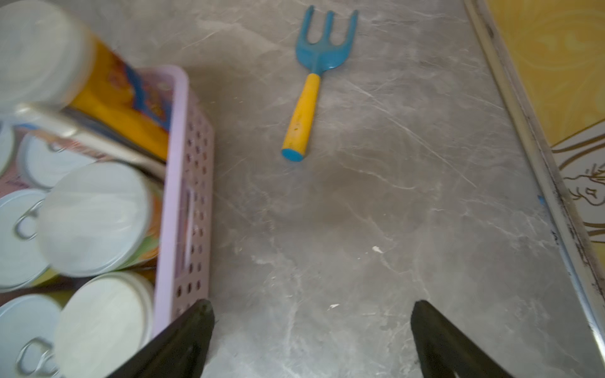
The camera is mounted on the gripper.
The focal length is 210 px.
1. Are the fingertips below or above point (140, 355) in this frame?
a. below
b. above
b
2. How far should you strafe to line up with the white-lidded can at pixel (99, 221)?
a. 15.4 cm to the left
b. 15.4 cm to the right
a
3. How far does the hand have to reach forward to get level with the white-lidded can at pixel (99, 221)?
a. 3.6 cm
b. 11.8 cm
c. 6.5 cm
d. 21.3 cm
c
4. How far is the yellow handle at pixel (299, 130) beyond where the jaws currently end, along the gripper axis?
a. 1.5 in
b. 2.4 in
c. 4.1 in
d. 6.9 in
d
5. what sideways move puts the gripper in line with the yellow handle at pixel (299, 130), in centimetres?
1.1 cm to the left
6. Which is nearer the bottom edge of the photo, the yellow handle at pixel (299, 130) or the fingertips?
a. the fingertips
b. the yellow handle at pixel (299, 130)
a
